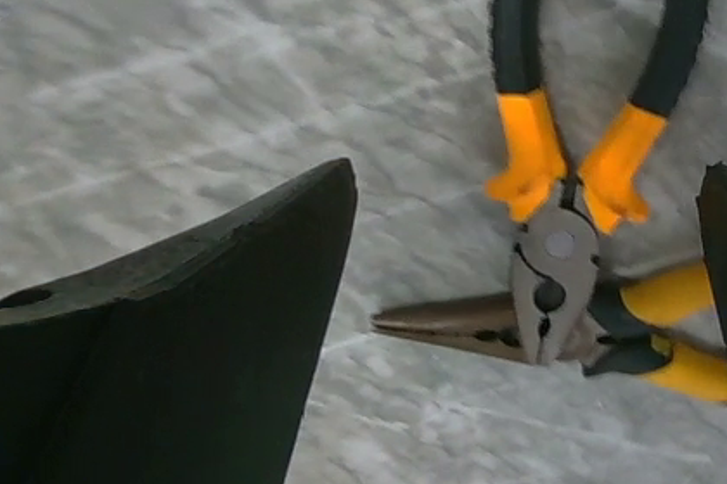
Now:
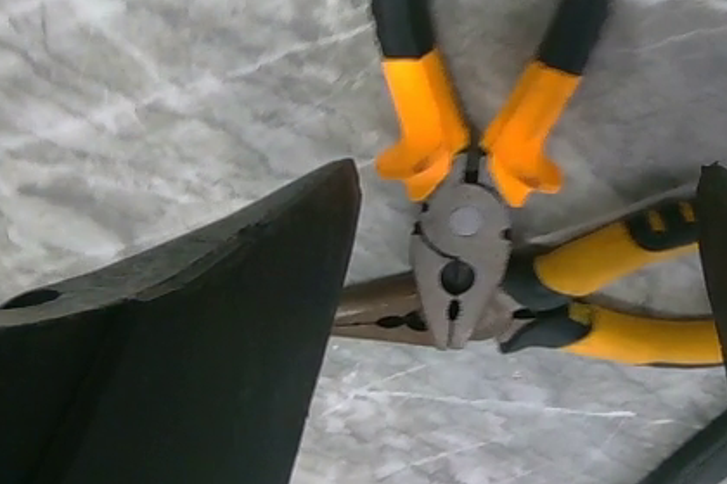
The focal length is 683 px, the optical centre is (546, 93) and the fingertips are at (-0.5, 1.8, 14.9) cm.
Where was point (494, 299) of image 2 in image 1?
[581, 321]
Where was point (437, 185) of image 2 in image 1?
[536, 207]
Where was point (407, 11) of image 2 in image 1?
[521, 52]
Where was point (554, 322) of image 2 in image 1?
[636, 350]
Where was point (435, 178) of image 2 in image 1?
[535, 201]
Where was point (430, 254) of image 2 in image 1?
[526, 272]
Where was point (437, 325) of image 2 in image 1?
[528, 341]
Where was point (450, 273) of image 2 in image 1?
[543, 291]
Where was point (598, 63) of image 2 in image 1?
[685, 109]
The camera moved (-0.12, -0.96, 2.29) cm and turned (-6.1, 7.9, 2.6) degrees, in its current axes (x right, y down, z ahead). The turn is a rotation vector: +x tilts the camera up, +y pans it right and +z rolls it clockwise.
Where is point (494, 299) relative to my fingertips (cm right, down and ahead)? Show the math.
Same point in image 1: (581, 321)
Lens distortion: small
With the camera's turn undone = (581, 321) rotated by (6.1, -7.9, -2.6) degrees = (495, 243)
Parallax in y = 243 - 299 = -56 px
Pixels from centre = 243 - 93 = 150 px
Depth = (focal length * move down - pixels from centre * move ahead) / parallax = (683 * (-0.96) - 150 * 2.29) / (-56) = (-655.68 - 343.5) / (-56) = -999.18 / (-56) = 17.8 cm
Right of the camera = (x - centre x) * depth / focal length = (494 - 546) * 17.8 / 683 = -1.4 cm
Down from the camera = (y - centre y) * depth / focal length = (299 - 93) * 17.8 / 683 = 5.4 cm
From the fingertips = (right, down, depth) - fingertips = (-1.4, 5.4, 17.8) - (-0.5, 1.8, 14.9) = (-0.9, 3.6, 2.9) cm
If I closed now, would that point be between the fingertips? no
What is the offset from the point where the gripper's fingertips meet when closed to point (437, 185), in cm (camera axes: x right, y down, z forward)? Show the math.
Same point in image 1: (536, 207)
Lens distortion: small
With the camera's turn undone = (536, 207) rotated by (6.1, -7.9, -2.6) degrees = (445, 137)
Parallax in y = 137 - 185 = -48 px
Pixels from centre = 137 - 93 = 44 px
Depth = (focal length * move down - pixels from centre * move ahead) / parallax = (683 * (-0.96) - 44 * 2.29) / (-48) = (-655.68 - 100.76) / (-48) = -756.44 / (-48) = 15.8 cm
Right of the camera = (x - centre x) * depth / focal length = (437 - 546) * 15.8 / 683 = -2.5 cm
Down from the camera = (y - centre y) * depth / focal length = (185 - 93) * 15.8 / 683 = 2.1 cm
From the fingertips = (right, down, depth) - fingertips = (-2.5, 2.1, 15.8) - (-0.5, 1.8, 14.9) = (-2.0, 0.3, 0.9) cm
If I closed now, would that point be between the fingertips? maybe
